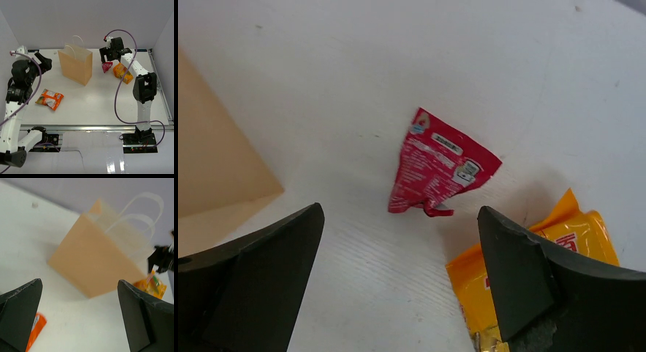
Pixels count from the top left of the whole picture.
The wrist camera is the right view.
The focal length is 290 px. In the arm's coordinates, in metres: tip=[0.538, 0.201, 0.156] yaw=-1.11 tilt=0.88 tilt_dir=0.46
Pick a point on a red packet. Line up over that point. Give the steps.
Red packet: at (438, 168)
Where the gripper would land: (406, 197)
Offset right in the image ~ 0.030 m
Offset up in the image ~ 0.026 m
Image right, in the arm's axes = (cos(yaw), sin(yaw)) = (cos(-1.11), sin(-1.11)) = (0.445, -0.896)
Image up, in the arm's axes = (-sin(yaw), cos(yaw)) = (0.896, 0.445)
Move = offset right * image right + offset up * image up = 0.030 * (0.445, -0.896) + 0.026 * (0.896, 0.445) = (0.037, -0.015) m
New position = tip + move = (0.538, 0.201) + (0.037, -0.015) = (0.575, 0.186) m
Distance to move = sqrt(0.037**2 + (-0.015)**2) = 0.040 m
Lined up before moving (within 0.02 m)? 0.040 >= 0.02, so no
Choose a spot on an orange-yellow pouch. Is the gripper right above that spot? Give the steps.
Orange-yellow pouch: at (477, 290)
Where the gripper would land: (406, 197)
Offset right in the image ~ 0.058 m
Offset up in the image ~ -0.070 m
Image right, in the arm's axes = (cos(yaw), sin(yaw)) = (cos(-1.11), sin(-1.11)) = (0.445, -0.896)
Image up, in the arm's axes = (-sin(yaw), cos(yaw)) = (0.896, 0.445)
Move = offset right * image right + offset up * image up = 0.058 * (0.445, -0.896) + (-0.070) * (0.896, 0.445) = (-0.037, -0.083) m
New position = tip + move = (0.538, 0.201) + (-0.037, -0.083) = (0.501, 0.118) m
Distance to move = sqrt((-0.037)**2 + (-0.083)**2) = 0.091 m
Lined up (within 0.02 m)? 0.091 >= 0.02, so no
